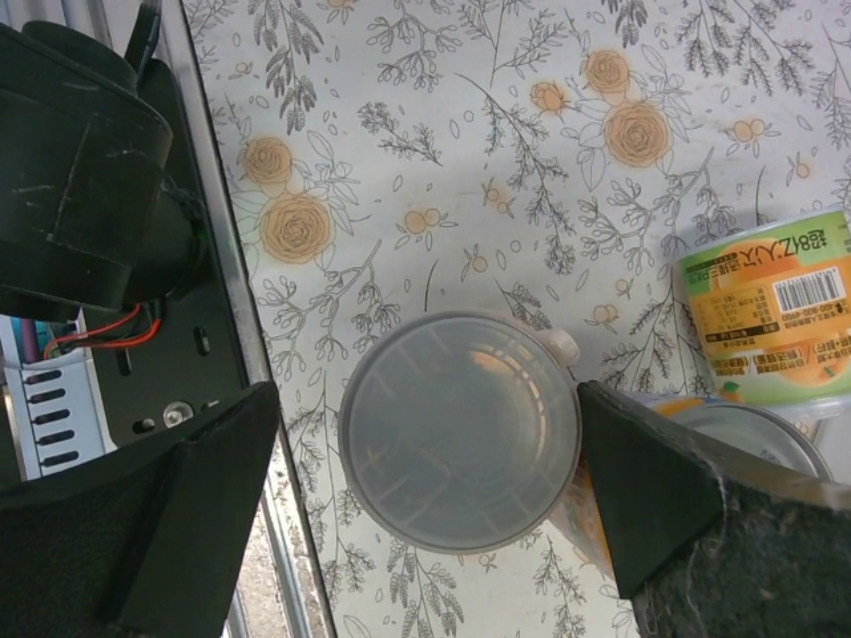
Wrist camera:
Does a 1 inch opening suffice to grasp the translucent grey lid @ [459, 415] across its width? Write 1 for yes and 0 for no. 0
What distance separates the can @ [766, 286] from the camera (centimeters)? 23 centimeters
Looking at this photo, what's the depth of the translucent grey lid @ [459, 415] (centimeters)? 14 centimeters
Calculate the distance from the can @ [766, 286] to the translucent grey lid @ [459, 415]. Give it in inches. 7 inches
